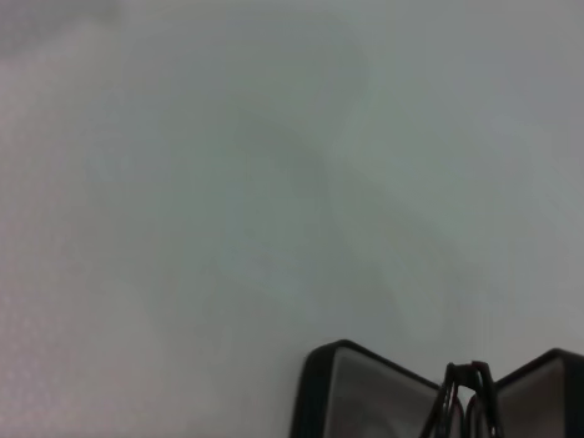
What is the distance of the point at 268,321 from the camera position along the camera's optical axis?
0.740 feet

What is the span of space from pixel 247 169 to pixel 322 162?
0.033 metres

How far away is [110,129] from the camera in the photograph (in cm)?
21.1

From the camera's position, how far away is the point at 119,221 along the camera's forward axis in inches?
8.03

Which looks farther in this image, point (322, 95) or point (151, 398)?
point (322, 95)

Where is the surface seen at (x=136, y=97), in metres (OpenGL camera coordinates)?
(-0.045, 0.035, -0.219)

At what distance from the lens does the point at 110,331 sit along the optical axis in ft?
0.638

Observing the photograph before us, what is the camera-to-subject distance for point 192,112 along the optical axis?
230 mm

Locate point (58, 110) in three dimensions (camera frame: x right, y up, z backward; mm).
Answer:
(-61, 29, -202)

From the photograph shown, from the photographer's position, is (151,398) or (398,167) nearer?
(151,398)

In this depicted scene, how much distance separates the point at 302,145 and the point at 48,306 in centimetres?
10.5

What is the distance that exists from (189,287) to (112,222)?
2.8 cm

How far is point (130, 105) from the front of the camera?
217 mm

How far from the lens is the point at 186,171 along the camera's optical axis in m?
0.222

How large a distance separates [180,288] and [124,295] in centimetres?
1.7

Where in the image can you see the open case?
(337, 429)

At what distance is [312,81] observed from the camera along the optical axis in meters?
0.269
